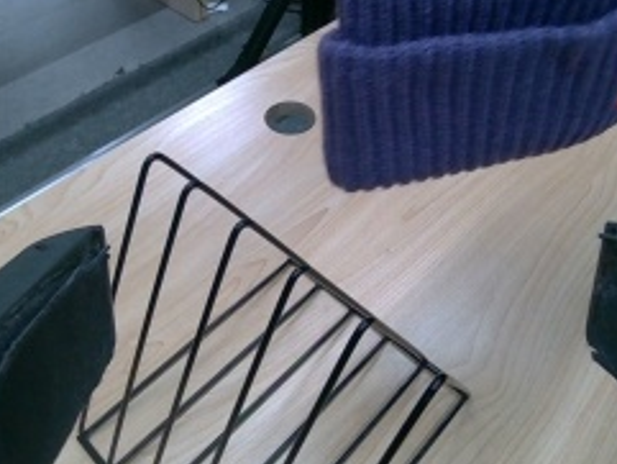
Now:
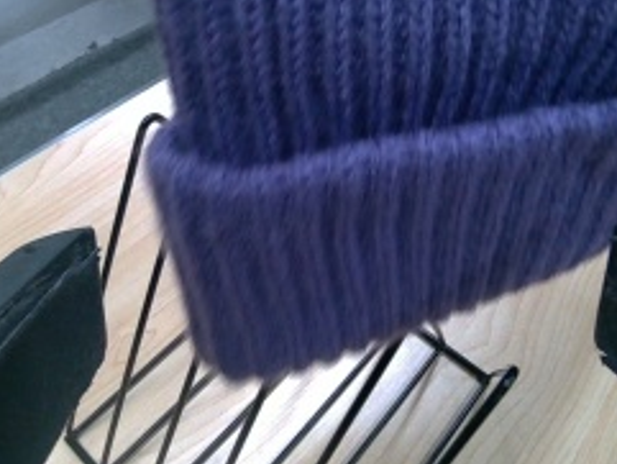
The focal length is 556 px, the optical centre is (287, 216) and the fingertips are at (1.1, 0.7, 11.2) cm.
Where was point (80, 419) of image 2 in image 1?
[90, 421]
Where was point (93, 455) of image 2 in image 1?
[101, 453]
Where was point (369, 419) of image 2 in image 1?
[348, 434]
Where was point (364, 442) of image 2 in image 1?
[341, 456]
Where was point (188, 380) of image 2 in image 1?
[177, 396]
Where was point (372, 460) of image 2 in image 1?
out of view
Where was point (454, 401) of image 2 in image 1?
[434, 415]
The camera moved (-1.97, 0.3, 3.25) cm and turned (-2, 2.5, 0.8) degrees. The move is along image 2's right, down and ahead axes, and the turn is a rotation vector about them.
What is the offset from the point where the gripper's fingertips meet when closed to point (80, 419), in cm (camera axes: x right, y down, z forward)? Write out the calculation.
Match in image 1: (90, 421)
Lens distortion: small
Corrected for the turn = (90, 421) rotated by (2, -2.5, -0.8) degrees = (68, 405)
Parallax in y = 405 - 419 = -14 px
Pixels from centre = 405 - 216 = 189 px
Depth = (focal length * move down - pixels from centre * move ahead) / parallax = (556 * 0.3 - 189 * 3.25) / (-14) = (166.8 - 614.25) / (-14) = -447.45 / (-14) = 32.0 cm
Right of the camera = (x - centre x) * depth / focal length = (80 - 287) * 32.0 / 556 = -11.9 cm
Down from the camera = (y - centre y) * depth / focal length = (419 - 216) * 32.0 / 556 = 11.7 cm
From the fingertips = (right, down, depth) - fingertips = (-11.9, 11.7, 32.0) - (1.1, 0.7, 11.2) = (-13.0, 11.0, 20.8) cm
Between the fingers? no
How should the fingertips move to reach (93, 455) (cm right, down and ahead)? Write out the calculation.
Match in image 1: (101, 453)
Lens distortion: small
Corrected for the turn = (101, 453) rotated by (2, -2.5, -0.8) degrees = (80, 437)
Parallax in y = 437 - 455 = -18 px
Pixels from centre = 437 - 216 = 221 px
Depth = (focal length * move down - pixels from centre * move ahead) / parallax = (556 * 0.3 - 221 * 3.25) / (-18) = (166.8 - 718.25) / (-18) = -551.45 / (-18) = 30.6 cm
Right of the camera = (x - centre x) * depth / focal length = (93 - 287) * 30.6 / 556 = -10.7 cm
Down from the camera = (y - centre y) * depth / focal length = (455 - 216) * 30.6 / 556 = 13.2 cm
From the fingertips = (right, down, depth) - fingertips = (-10.7, 13.2, 30.6) - (1.1, 0.7, 11.2) = (-11.8, 12.5, 19.4) cm
Between the fingers? no
